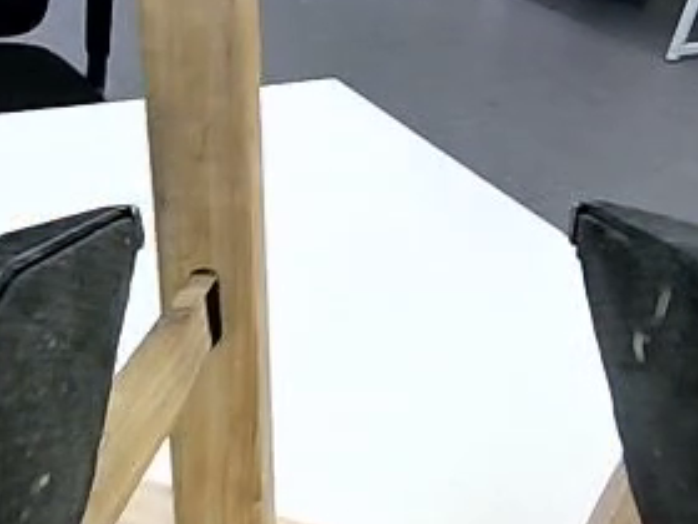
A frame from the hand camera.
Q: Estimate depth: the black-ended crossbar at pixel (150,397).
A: It's 127 millimeters away.
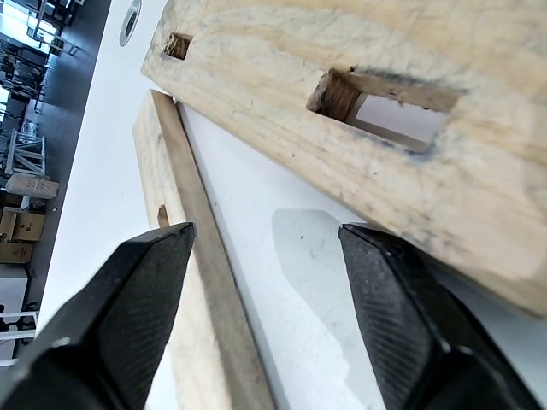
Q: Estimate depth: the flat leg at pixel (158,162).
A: It's 179 millimeters away.
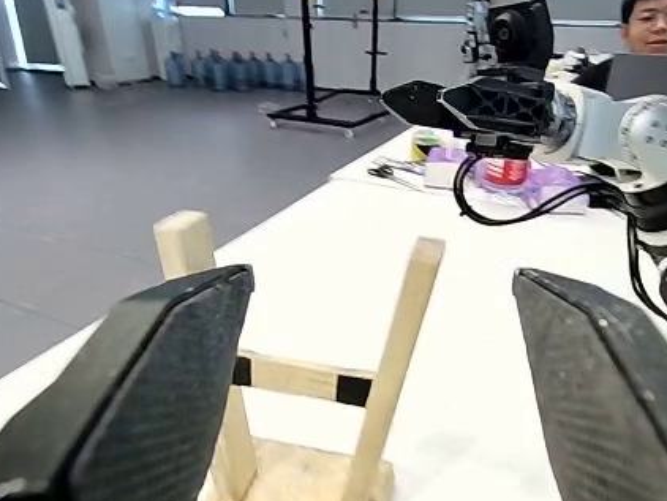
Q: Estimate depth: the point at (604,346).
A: It's 60 millimeters away.
